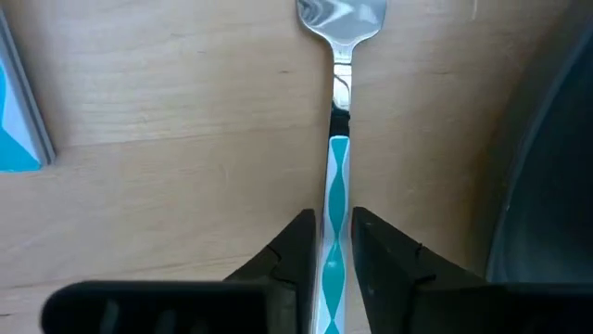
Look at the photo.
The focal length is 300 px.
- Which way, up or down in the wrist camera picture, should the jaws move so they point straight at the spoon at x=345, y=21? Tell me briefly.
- Up, in the image.
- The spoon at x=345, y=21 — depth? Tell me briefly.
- Close to 9.0 cm.
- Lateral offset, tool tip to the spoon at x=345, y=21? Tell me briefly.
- Estimate: 0.4 cm right.
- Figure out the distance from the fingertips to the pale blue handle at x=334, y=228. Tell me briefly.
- 0.6 cm.
